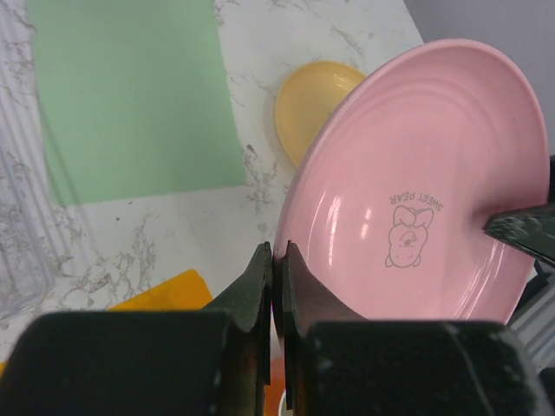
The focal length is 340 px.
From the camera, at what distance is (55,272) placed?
0.348 meters

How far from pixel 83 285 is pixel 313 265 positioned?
0.985 ft

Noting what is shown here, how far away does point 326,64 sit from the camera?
0.494 m

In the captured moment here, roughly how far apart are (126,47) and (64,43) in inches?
2.61

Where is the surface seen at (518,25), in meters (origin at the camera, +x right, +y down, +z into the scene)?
(0.385, -0.300, 0.550)

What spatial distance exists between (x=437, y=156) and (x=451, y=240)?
0.057 metres

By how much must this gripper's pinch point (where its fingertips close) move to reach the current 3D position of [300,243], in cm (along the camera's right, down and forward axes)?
(1.0, -0.3, 0.4)

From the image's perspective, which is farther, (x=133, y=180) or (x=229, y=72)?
(x=229, y=72)

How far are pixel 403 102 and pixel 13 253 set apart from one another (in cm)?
38.5

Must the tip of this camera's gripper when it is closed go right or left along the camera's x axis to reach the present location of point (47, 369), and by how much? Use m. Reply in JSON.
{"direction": "left", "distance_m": 0.020}

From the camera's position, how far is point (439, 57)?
5.94 inches

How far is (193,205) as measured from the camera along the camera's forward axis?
411 mm

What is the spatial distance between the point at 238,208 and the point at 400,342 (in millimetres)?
404

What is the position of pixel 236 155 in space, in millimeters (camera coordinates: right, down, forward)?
(-60, -70, 443)

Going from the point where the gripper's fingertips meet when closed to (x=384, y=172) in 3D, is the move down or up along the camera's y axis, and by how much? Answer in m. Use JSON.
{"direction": "up", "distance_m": 0.038}

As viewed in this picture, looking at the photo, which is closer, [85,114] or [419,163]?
[419,163]

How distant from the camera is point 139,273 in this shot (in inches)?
14.79

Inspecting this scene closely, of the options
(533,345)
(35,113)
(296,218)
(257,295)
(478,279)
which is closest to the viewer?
(257,295)

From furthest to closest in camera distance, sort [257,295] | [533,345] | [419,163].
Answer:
[533,345], [419,163], [257,295]

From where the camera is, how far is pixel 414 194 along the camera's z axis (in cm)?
18.7

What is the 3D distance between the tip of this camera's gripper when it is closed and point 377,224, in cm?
6.2

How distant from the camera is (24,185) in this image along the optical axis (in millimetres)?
353

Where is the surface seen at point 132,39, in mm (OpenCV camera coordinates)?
(-189, -214, 424)

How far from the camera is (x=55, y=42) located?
391mm

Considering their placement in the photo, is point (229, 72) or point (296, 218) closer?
point (296, 218)

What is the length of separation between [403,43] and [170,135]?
446mm

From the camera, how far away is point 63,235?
357 mm
